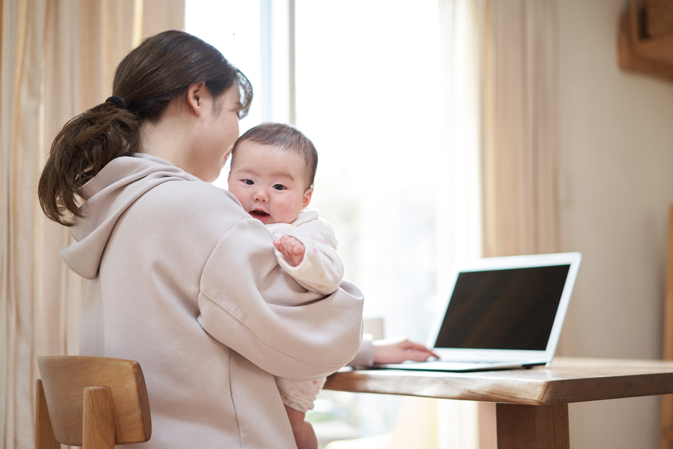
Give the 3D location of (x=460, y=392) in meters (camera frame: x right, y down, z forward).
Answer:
(0.22, 0.30, 1.06)

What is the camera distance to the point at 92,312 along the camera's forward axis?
1.01 meters

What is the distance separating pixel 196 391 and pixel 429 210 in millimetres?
1772

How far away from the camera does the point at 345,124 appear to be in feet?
7.70

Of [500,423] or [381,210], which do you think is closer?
[500,423]

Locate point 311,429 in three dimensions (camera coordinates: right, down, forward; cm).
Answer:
(-5, 40, 117)

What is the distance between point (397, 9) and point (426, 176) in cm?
71

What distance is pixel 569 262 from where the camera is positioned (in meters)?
1.53

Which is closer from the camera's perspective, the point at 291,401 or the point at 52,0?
the point at 291,401

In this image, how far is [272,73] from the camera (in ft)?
7.34

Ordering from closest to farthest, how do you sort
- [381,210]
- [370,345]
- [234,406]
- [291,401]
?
[234,406] → [291,401] → [370,345] → [381,210]

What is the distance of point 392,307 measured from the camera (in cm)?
240

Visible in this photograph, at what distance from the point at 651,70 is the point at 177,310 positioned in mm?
3287

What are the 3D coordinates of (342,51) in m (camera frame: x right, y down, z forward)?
(0.02, -0.69, 2.37)

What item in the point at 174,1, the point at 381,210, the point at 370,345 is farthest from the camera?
the point at 381,210

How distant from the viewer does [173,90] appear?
3.57 ft

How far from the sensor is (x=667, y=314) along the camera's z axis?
3064mm

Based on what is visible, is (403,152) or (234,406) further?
(403,152)

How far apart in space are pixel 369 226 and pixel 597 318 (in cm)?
139

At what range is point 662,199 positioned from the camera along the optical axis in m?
3.38

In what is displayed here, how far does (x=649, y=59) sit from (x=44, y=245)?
3152mm

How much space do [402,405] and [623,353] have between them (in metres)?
1.44

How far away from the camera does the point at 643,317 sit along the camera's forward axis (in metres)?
3.18
